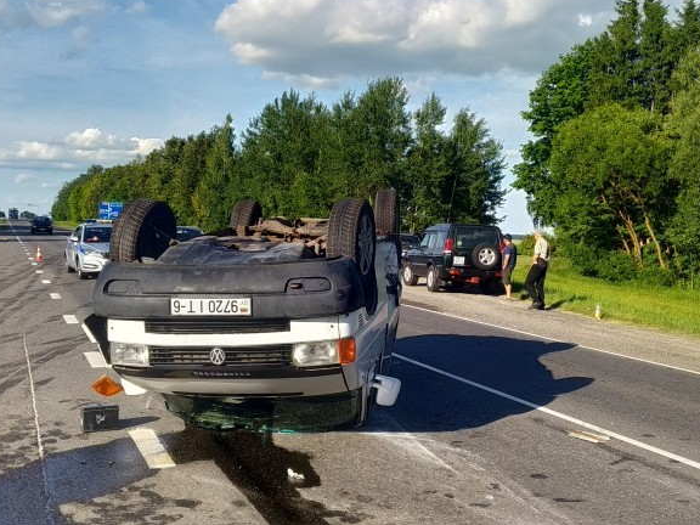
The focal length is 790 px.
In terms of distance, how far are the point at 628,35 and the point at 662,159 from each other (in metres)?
21.6

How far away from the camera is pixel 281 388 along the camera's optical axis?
516 centimetres

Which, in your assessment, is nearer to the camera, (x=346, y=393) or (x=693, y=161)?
(x=346, y=393)

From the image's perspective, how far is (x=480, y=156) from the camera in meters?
54.1

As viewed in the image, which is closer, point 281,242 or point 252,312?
point 252,312

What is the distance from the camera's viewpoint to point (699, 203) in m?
37.7

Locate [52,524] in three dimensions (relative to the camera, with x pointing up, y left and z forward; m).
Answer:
(-1.46, 1.66, 4.39)

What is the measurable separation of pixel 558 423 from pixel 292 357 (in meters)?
3.23

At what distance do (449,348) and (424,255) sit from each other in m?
12.9

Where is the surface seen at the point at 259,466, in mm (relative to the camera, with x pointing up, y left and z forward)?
(-1448, 644, 5611)

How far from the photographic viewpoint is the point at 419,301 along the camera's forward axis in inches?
780

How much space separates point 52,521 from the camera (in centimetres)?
442

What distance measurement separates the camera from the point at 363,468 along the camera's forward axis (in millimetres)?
5619

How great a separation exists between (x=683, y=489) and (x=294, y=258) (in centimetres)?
311

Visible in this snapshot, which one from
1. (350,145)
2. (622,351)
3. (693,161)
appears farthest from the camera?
(350,145)

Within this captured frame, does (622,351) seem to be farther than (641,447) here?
Yes

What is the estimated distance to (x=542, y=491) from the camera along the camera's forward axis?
525 centimetres

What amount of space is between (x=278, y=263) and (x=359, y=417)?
1.45 meters

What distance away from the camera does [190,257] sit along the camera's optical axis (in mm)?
5719

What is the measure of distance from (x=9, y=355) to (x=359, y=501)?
671cm

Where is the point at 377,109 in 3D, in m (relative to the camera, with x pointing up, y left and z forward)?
(9.88, -1.77, 51.48)

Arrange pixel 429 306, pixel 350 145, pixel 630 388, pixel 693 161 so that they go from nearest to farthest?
pixel 630 388
pixel 429 306
pixel 693 161
pixel 350 145

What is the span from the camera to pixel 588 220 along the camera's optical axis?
45900 millimetres
